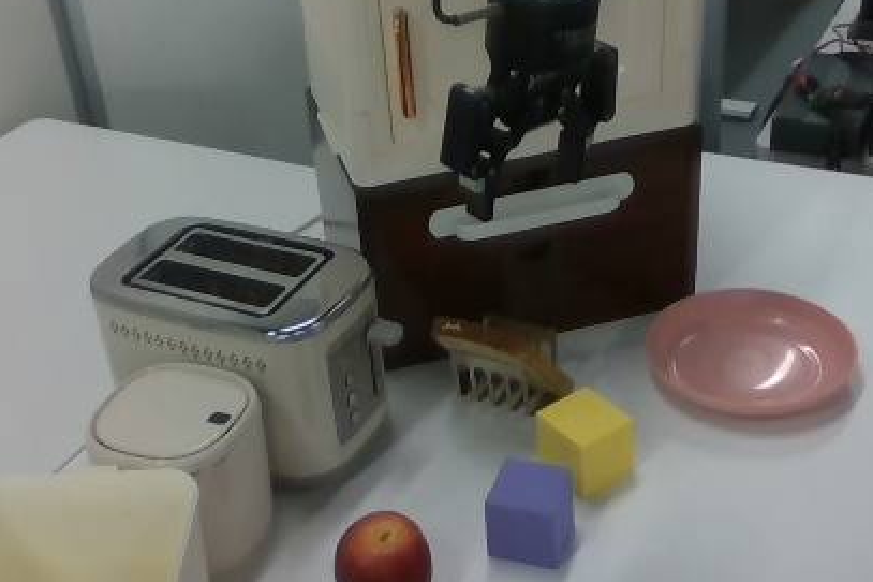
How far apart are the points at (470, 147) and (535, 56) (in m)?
0.073
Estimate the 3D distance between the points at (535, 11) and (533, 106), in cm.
7.2
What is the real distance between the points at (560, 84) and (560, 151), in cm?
8.3
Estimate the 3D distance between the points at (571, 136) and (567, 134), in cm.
0.4
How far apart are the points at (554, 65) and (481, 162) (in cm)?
8.4
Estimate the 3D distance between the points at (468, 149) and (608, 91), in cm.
13.6
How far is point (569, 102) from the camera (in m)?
0.916
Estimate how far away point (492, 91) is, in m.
0.880
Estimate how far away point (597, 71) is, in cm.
93.9
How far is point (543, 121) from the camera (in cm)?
92.0
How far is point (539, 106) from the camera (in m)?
0.896
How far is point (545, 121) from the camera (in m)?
0.922
